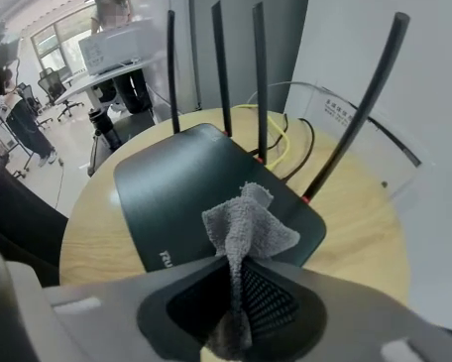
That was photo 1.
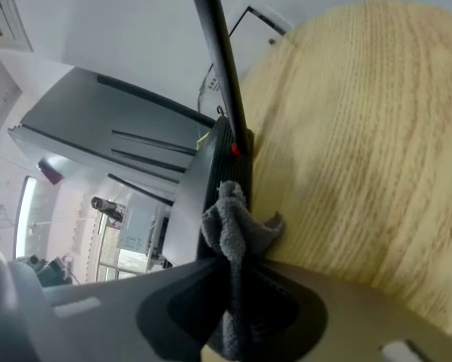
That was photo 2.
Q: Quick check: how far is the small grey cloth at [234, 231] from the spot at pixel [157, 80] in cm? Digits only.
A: 55.4
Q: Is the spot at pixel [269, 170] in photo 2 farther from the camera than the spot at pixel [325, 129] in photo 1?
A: no
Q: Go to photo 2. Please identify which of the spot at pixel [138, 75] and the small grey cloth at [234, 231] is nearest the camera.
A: small grey cloth at [234, 231]
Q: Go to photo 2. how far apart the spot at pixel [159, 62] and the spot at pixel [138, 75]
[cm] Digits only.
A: 11.4
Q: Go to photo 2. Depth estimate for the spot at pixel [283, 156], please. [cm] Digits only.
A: 11.5
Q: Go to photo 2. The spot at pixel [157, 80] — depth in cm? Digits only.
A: 42.9
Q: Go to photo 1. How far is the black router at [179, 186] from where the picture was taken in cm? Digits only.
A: 17.2
